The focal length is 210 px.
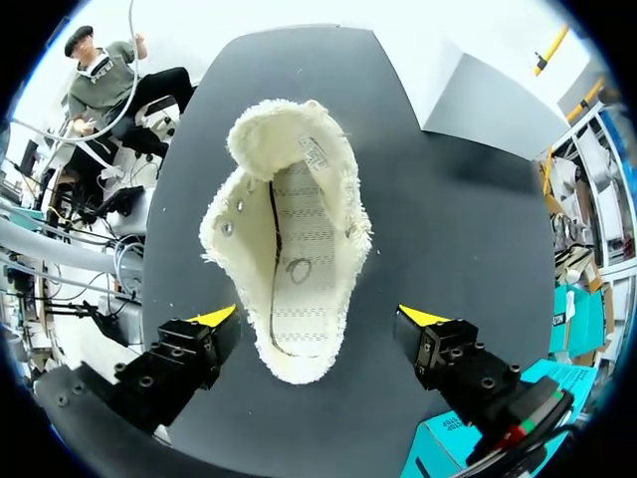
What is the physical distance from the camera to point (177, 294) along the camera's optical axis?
19.9 cm

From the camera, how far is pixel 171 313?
0.19 m

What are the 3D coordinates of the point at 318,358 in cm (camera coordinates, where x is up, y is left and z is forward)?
(-10.9, 0.2, 16.7)

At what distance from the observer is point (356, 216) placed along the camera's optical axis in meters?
0.11

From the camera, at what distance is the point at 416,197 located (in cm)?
21.9

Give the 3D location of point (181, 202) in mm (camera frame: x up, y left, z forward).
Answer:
(44, 176, 223)

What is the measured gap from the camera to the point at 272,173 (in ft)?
0.47

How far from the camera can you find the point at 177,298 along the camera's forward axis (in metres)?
0.20

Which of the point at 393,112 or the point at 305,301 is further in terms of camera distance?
the point at 393,112

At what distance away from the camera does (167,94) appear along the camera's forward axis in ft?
2.59

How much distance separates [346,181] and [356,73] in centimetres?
30.5

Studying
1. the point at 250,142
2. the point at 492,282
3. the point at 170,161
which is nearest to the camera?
the point at 250,142

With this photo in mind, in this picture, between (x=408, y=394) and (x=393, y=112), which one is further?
(x=393, y=112)

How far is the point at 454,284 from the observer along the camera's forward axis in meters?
0.20

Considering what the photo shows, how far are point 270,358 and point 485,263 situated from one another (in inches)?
10.24

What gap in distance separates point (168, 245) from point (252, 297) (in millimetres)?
162

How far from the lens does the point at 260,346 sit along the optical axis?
14.3 centimetres

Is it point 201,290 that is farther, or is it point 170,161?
point 170,161

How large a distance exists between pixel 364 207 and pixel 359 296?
0.300ft

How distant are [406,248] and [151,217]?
1.069ft

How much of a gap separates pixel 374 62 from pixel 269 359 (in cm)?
46.3

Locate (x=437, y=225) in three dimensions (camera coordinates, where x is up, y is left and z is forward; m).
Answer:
(0.013, -0.134, 0.212)

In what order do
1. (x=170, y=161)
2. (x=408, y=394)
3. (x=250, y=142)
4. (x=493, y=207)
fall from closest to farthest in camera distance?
1. (x=250, y=142)
2. (x=408, y=394)
3. (x=493, y=207)
4. (x=170, y=161)
